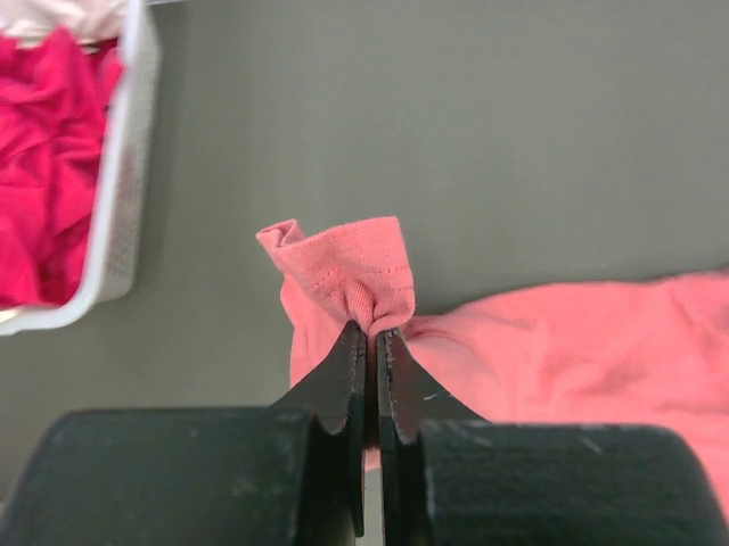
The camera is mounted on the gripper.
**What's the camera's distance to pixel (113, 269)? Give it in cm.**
37.6 cm

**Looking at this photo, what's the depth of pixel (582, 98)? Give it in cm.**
44.7 cm

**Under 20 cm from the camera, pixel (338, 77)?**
No

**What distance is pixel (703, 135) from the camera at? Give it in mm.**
434 mm

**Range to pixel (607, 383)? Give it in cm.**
36.9 cm

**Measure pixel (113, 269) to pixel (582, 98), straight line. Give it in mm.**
473 mm

